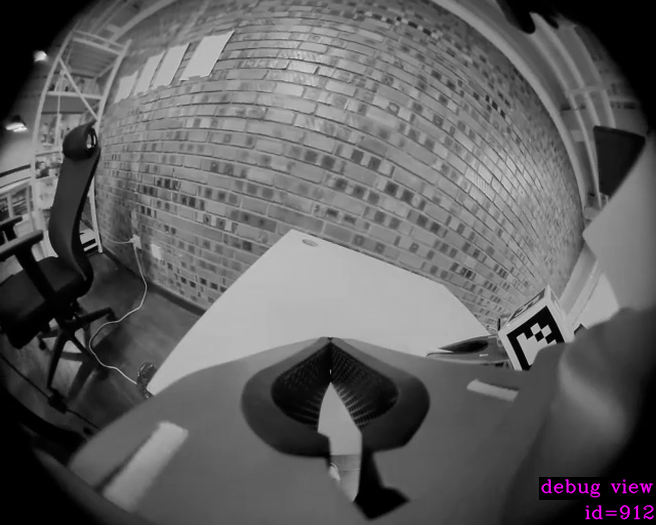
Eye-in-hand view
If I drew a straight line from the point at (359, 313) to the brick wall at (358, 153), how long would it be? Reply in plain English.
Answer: The distance is about 21.4 inches.
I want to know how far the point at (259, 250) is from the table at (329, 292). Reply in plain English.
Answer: Approximately 18.5 inches.
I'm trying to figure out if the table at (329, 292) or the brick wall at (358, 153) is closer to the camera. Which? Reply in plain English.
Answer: The table is the nearer one.
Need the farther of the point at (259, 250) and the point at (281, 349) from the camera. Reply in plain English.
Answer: The point at (259, 250) is the farther one.
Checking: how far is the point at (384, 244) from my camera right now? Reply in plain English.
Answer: 25.0 inches, roughly.
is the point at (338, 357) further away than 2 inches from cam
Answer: Yes
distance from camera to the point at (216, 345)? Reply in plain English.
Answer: I'd say 5.4 inches.
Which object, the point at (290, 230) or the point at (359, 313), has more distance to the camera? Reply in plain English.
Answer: Looks like the point at (290, 230).
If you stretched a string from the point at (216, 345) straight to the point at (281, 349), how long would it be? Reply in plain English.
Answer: My estimate is 4.3 inches.
